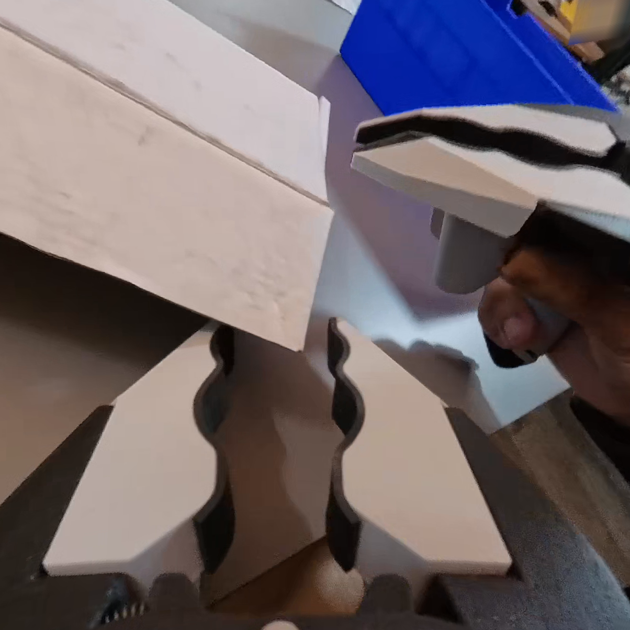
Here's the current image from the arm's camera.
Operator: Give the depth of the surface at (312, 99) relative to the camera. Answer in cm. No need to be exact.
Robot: I'd estimate 20 centimeters.
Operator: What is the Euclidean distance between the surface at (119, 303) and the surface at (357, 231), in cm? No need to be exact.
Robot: They're about 16 centimeters apart.
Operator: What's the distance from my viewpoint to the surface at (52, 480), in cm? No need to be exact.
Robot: The surface at (52, 480) sits about 7 centimeters away.
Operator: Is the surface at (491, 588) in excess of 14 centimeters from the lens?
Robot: No.
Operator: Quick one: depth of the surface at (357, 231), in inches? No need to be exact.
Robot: 11 inches or so.
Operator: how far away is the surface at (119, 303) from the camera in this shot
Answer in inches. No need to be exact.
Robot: It's 6 inches away.
